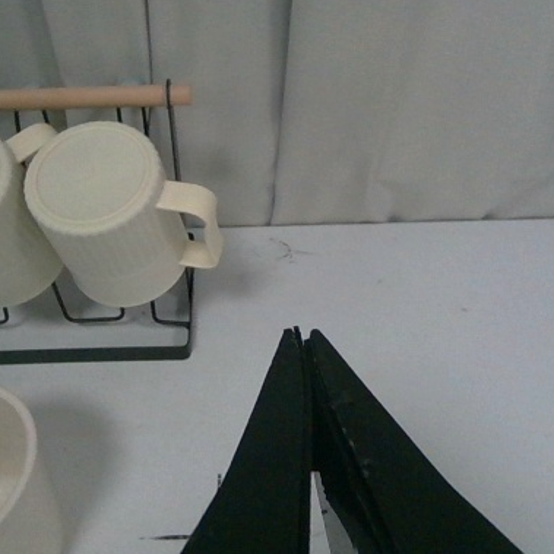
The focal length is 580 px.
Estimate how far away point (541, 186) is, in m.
0.501
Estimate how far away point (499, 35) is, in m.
0.405
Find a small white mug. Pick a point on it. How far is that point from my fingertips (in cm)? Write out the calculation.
Where the fingertips would meet: at (277, 341), depth ≈ 10.0 cm
Small white mug: at (105, 206), depth ≈ 30.1 cm
Ahead = object depth - fingertip depth = 30.1 - 10.0 = 20.1 cm
Right of the fingertips ≈ -7.3 cm
Down from the fingertips ≈ -2.4 cm
Distance = √(ahead² + right² + down²) = √(20.1² + (-7.3)² + (-2.4)²) = 21.5 cm
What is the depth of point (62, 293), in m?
0.430
